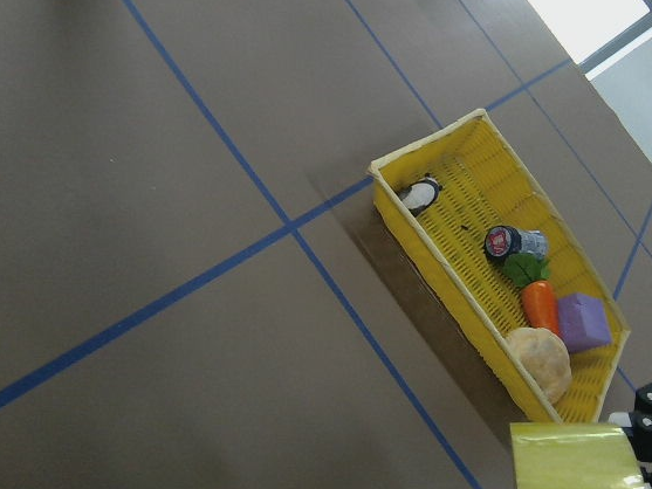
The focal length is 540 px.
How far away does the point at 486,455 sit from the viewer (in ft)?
1.94

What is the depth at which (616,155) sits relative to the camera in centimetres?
128.9

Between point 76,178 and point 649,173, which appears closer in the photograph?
point 76,178

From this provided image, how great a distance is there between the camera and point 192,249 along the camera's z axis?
0.48 metres

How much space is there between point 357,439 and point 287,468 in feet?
0.27

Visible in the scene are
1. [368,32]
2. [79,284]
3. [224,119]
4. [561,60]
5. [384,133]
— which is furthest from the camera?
[561,60]

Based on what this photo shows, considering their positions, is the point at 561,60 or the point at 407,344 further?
the point at 561,60

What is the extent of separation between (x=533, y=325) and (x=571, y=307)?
5.6 cm

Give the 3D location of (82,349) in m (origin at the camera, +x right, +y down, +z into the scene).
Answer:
(-0.177, 0.076, 0.391)

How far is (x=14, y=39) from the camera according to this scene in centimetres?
46.7

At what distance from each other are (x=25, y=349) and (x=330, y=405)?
0.26 metres

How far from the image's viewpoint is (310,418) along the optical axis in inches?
18.91

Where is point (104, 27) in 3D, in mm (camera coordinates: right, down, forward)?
(-220, -216, 533)

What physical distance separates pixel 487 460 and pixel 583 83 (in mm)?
1120

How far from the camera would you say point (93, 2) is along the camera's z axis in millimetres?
538

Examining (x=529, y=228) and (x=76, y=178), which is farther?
(x=529, y=228)

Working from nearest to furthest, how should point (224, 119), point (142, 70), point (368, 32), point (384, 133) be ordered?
point (142, 70) → point (224, 119) → point (384, 133) → point (368, 32)

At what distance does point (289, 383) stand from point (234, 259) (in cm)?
12.4

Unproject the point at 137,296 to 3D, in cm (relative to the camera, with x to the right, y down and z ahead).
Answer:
(-15.1, 4.2, 43.3)

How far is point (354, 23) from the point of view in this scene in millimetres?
830

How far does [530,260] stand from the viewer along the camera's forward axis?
28.88 inches

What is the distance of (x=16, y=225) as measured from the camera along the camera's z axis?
400 mm

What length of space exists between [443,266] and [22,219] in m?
0.41
